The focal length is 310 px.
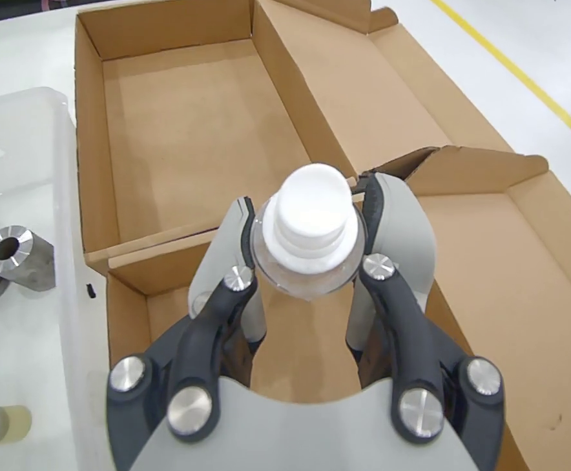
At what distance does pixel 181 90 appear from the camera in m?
0.384

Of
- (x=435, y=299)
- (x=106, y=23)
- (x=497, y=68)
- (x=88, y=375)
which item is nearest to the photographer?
(x=88, y=375)

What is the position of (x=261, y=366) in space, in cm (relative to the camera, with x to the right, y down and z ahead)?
(-1.9, 10.4, 26.0)

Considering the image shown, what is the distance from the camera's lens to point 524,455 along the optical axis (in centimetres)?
17.7

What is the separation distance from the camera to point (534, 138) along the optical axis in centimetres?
119.5

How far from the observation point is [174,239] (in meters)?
0.234

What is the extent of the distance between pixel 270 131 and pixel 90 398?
28.7 centimetres

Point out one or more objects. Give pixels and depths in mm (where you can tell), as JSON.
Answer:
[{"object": "steel bushing", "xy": [18, 259], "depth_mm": 244}, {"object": "clear round casing", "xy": [311, 220]}]

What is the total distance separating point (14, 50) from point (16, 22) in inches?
2.88

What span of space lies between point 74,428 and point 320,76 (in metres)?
0.337

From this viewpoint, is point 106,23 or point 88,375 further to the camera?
point 106,23

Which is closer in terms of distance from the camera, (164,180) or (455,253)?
(455,253)

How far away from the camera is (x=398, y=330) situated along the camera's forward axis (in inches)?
2.89

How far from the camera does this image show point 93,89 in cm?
34.2

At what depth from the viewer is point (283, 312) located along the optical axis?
27.8 cm

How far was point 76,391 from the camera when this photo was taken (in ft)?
0.551

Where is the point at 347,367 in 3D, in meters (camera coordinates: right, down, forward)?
(0.051, 0.108, 0.260)

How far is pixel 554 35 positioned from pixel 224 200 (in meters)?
2.591
